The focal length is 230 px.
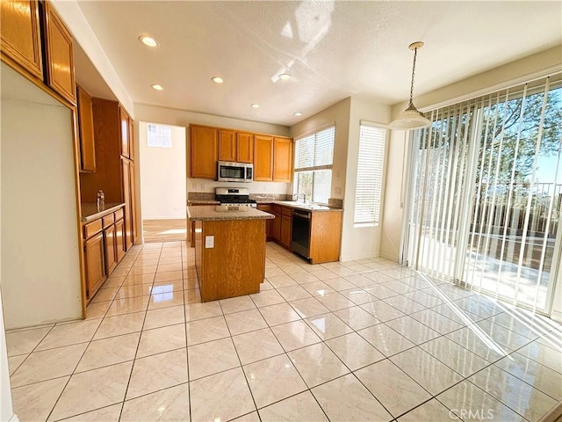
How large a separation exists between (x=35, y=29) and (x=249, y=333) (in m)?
2.58

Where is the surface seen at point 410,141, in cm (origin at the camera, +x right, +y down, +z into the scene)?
(201, -108, 356)

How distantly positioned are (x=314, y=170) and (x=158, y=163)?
18.9 feet

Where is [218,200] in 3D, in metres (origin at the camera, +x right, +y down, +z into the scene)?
(-1.37, -0.22, 4.98)

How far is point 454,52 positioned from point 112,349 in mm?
4057

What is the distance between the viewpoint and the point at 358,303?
8.21ft

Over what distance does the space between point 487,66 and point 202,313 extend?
4056mm

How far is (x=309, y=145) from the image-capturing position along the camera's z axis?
4887 millimetres

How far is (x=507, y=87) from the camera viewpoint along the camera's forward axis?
2502mm

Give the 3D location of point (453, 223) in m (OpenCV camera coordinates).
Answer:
(2.27, 0.17, 3.02)

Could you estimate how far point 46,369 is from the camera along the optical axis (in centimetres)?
150

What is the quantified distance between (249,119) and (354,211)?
9.97 ft

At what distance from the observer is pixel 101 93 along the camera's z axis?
3.03 m

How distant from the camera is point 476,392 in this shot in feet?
4.74

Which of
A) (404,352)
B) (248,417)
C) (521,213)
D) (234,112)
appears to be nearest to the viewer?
(248,417)

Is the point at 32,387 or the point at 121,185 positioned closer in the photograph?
the point at 32,387

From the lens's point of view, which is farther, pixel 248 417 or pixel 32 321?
pixel 32 321

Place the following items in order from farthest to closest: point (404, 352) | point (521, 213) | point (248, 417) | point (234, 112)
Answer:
point (234, 112) → point (521, 213) → point (404, 352) → point (248, 417)

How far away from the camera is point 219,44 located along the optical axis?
2336mm

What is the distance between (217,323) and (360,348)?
1228 millimetres

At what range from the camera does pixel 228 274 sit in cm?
253

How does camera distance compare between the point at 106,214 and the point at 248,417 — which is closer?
the point at 248,417

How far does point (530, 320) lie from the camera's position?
7.45 ft
